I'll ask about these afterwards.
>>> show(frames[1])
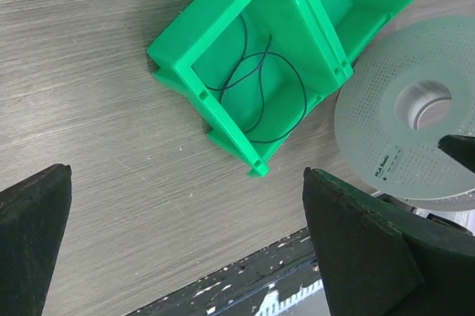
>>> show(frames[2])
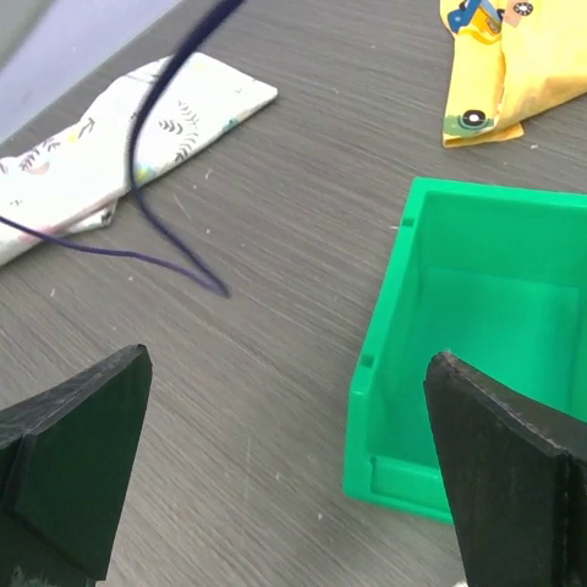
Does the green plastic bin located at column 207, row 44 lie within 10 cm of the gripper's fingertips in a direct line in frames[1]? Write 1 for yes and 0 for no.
0
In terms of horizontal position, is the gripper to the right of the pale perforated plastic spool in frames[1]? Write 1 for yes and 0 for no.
0
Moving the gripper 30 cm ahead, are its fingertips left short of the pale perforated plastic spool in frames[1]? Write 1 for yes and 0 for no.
0
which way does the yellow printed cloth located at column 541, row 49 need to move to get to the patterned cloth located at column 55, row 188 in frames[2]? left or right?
Left
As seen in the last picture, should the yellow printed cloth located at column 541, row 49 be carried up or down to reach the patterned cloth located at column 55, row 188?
Down
